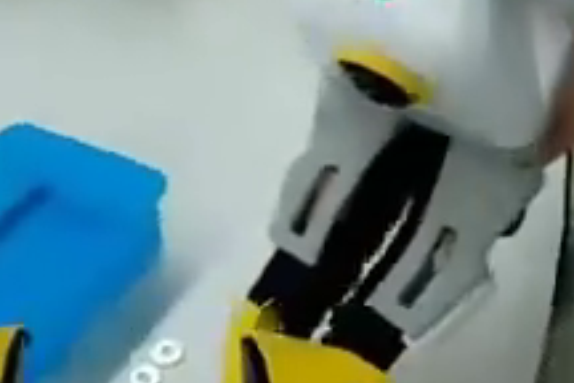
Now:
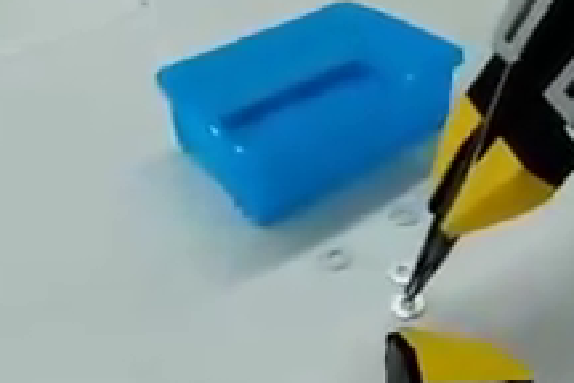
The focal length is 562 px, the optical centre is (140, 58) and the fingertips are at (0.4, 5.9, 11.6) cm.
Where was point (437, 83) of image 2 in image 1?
[140, 215]
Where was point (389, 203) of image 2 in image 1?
[122, 368]
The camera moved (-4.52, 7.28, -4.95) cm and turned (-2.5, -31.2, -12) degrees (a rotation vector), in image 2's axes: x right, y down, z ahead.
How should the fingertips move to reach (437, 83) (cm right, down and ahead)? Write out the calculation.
In image 1: (140, 215)
Lens distortion: noticeable, but triangulation still works here
Corrected for the turn = (140, 215) rotated by (2.5, 31.2, 12) degrees = (437, 241)
Parallax in y = 241 - 83 = 158 px
Pixels from centre = 241 - 58 = 183 px
Depth = (focal length * move down - pixels from centre * move ahead) / parallax = (562 * 7.28 - 183 * (-4.95)) / 158 = (4091.36 - (-905.85)) / 158 = 4997.21 / 158 = 31.6 cm
Right of the camera: about 18.6 cm
Down from the camera: about 1.6 cm
From the fingertips = (right, down, depth) - fingertips = (18.6, 1.6, 31.6) - (0.4, 5.9, 11.6) = (18.2, -4.3, 20.0) cm
If I closed now, would that point be between the fingertips? no
